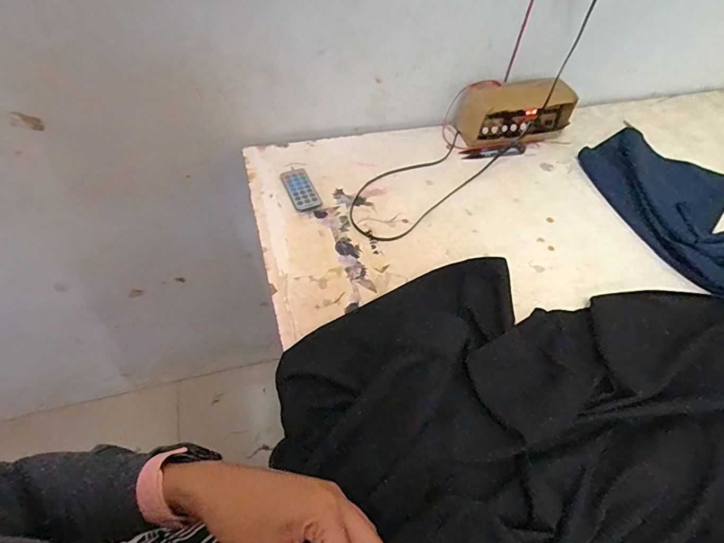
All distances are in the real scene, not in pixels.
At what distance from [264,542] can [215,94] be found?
0.579 m

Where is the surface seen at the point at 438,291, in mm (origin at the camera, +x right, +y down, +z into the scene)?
(92, 24, 510)

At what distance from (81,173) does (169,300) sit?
1.163 feet

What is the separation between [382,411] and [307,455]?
0.257 feet

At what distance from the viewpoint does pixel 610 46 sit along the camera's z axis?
2.438 feet

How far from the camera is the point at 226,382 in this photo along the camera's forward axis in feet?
3.797

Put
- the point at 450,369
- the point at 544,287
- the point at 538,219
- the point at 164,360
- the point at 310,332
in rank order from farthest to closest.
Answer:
the point at 164,360 > the point at 538,219 > the point at 544,287 > the point at 310,332 > the point at 450,369

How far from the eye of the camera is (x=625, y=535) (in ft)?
1.177

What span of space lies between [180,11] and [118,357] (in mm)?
848

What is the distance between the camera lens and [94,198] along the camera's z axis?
696 millimetres

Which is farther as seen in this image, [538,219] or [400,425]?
[538,219]

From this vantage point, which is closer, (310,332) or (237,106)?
(310,332)

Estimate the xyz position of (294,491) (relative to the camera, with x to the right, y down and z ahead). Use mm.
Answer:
(-45, 145, 279)

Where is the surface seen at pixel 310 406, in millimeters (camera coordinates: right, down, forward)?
(-51, 136, 424)

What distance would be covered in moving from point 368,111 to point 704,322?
0.544 metres

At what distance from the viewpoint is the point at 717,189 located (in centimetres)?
68.0

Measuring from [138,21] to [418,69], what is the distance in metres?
0.397

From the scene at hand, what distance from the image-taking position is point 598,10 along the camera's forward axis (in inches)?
27.01

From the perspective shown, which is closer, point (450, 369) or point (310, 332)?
point (450, 369)

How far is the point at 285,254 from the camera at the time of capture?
558 mm

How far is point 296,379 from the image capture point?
17.80 inches

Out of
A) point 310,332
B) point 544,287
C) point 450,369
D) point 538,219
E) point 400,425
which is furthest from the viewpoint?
point 538,219

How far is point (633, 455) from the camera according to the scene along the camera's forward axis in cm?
39.3
